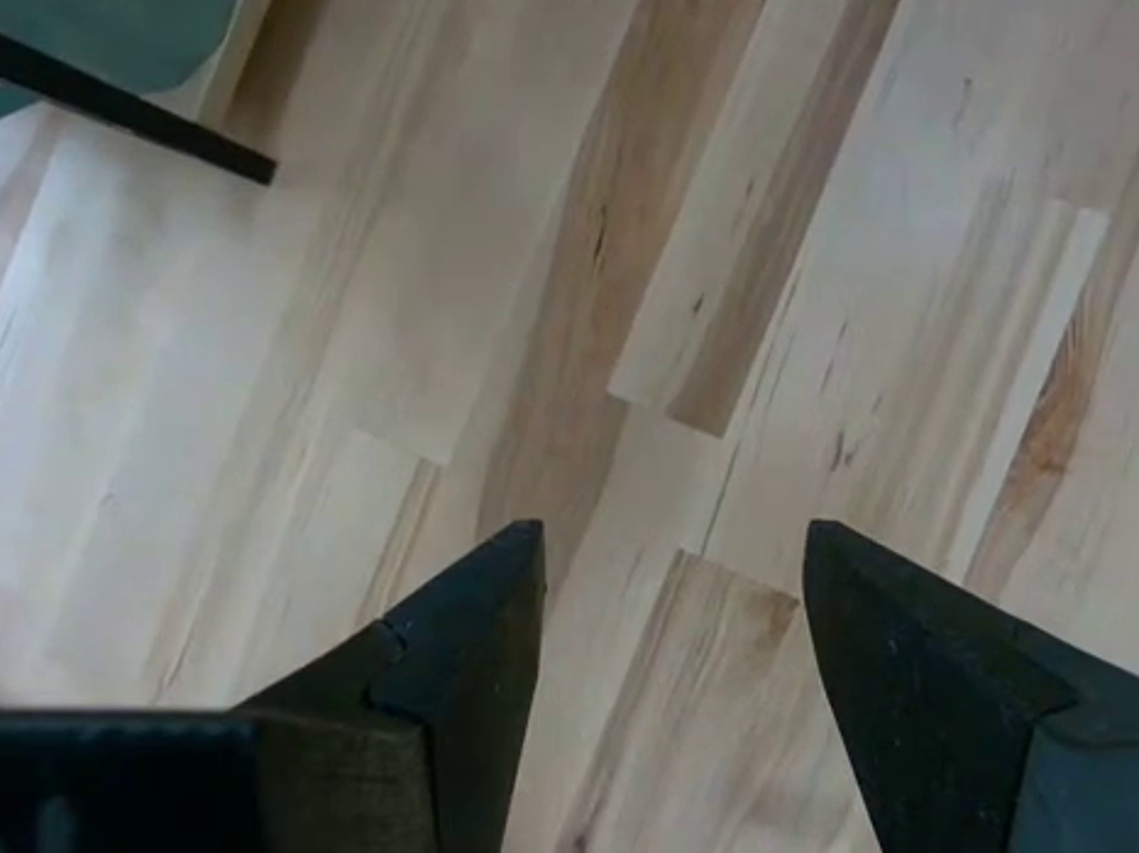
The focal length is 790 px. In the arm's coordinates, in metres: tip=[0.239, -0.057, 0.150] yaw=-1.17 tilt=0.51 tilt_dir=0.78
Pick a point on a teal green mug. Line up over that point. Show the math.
Teal green mug: at (133, 25)
Spot straight below the gripper: (742, 533)
Gap right in the image: about -0.177 m
Gap up in the image: about 0.154 m
Image right, in the arm's axes = (cos(yaw), sin(yaw)) = (cos(-1.17), sin(-1.17)) = (0.390, -0.921)
Image up, in the arm's axes = (-sin(yaw), cos(yaw)) = (0.921, 0.390)
Move = gap right * image right + gap up * image up = -0.177 * (0.390, -0.921) + 0.154 * (0.921, 0.390) = (0.073, 0.223) m
Target = tip + move = (0.239, -0.057) + (0.073, 0.223) = (0.312, 0.166) m
Length of the move = sqrt(0.073^2 + 0.223^2) = 0.235 m
Already lined up (within 0.02 m)? 0.235 >= 0.02, so no
